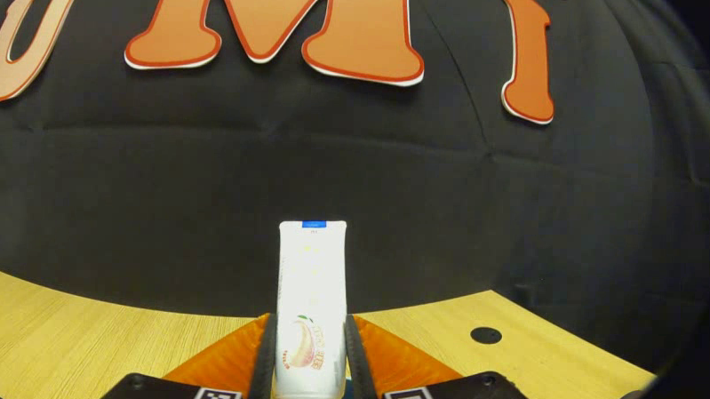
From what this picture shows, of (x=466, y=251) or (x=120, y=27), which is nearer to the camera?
(x=120, y=27)

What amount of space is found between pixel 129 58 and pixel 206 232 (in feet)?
0.889

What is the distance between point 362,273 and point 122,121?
1.324 ft

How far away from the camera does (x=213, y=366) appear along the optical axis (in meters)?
0.077

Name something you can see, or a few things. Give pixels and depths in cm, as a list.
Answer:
- toothpaste tube [311, 308]: 12.5 cm

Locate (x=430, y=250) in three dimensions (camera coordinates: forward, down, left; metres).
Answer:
(0.441, 0.091, -0.123)

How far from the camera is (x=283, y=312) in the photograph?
4.82 inches

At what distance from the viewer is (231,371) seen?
3.03 inches

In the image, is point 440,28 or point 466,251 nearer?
point 440,28

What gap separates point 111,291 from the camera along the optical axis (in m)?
0.290

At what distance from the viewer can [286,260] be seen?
14.2 centimetres

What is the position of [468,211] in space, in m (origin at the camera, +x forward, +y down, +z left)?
(0.440, 0.022, -0.187)

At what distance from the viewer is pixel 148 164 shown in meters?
0.268

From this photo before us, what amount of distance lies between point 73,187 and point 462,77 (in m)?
0.574

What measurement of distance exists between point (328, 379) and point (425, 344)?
0.337 meters

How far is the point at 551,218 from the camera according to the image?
1.767ft

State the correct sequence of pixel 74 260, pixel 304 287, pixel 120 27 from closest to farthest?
pixel 304 287 → pixel 120 27 → pixel 74 260

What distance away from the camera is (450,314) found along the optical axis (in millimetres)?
462
